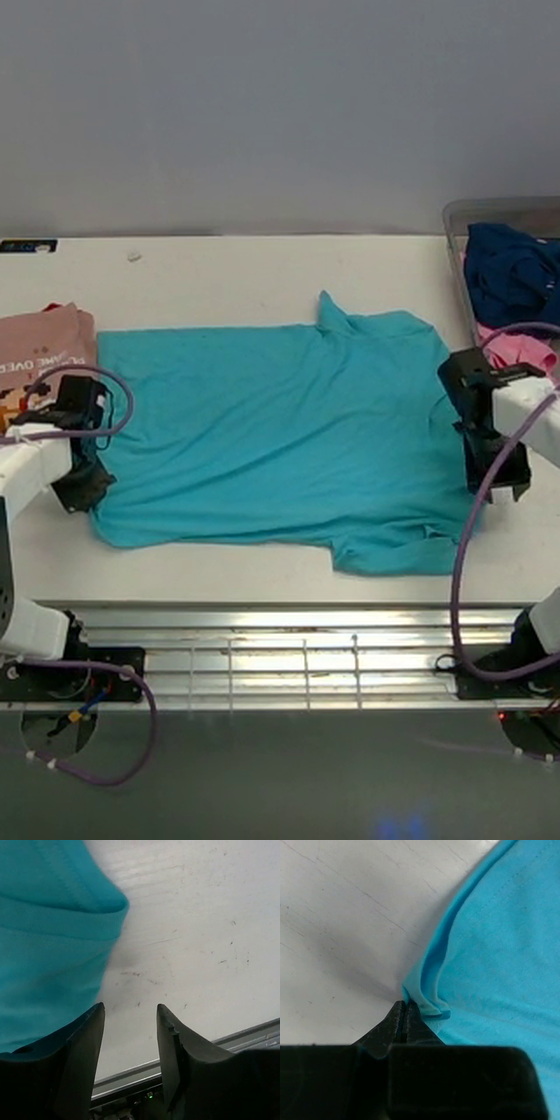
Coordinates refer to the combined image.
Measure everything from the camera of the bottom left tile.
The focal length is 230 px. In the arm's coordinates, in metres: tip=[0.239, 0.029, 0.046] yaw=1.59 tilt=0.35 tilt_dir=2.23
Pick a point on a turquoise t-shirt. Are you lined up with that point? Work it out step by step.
Turquoise t-shirt: at (23, 956)
Where the gripper would land: (118, 977)
Error right in the picture ≈ -0.058 m
Error up in the picture ≈ 0.033 m
Picture right, in the arm's axes = (cos(yaw), sin(yaw)) = (cos(1.59), sin(1.59)) = (-0.019, 1.000)
Picture up, in the arm's axes = (-sin(yaw), cos(yaw)) = (-1.000, -0.019)
Move = error right · picture right + error up · picture up = -0.058 · (-0.019, 1.000) + 0.033 · (-1.000, -0.019) = (-0.032, -0.059) m
Goal = tip + move = (0.239, 0.029) + (-0.032, -0.059) = (0.207, -0.030) m
Length of the move = √((-0.032)² + (-0.059)²) = 0.067 m
Lined up (within 0.02 m)? 0.067 ≥ 0.02, so no
